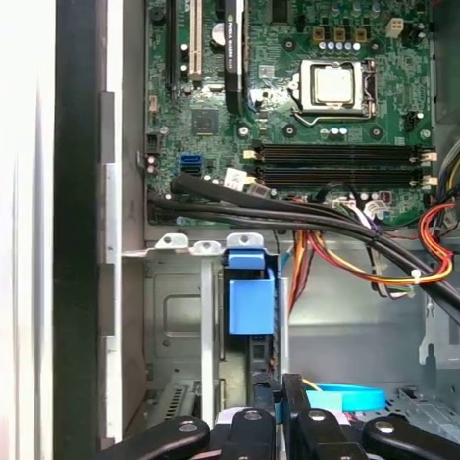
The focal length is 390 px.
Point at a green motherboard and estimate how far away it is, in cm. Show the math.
Pixel: (196, 137)
Opposite edges: (147, 110), (430, 110)
Size in pixels = 430 − 147 = 283 px
True size ≈ 24.2 cm
Depth = focal length × true size / size in pixels = 390 × 24.2 / 283 = 33.3 cm
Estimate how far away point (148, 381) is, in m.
0.325
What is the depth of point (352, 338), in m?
0.343
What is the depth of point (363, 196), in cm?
31.9
